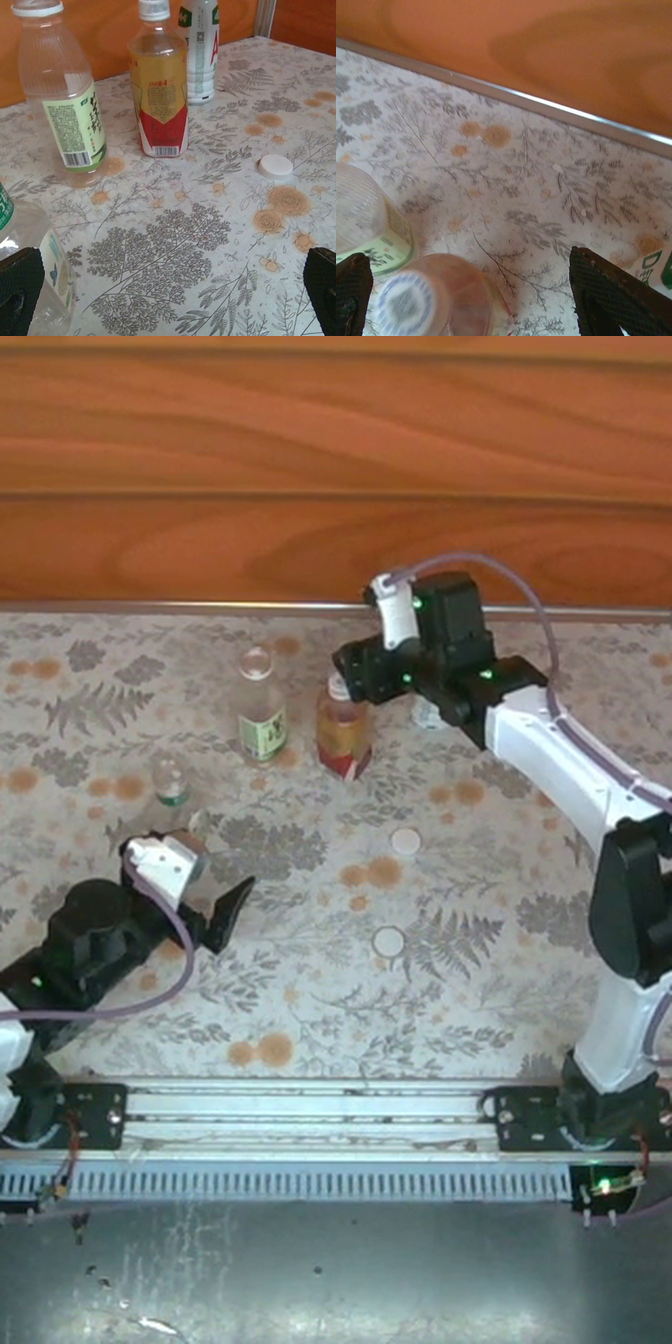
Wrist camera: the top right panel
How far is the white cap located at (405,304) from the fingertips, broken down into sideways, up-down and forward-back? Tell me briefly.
The move is 1.1 inches to the left, 1.2 inches down and 0.3 inches forward.
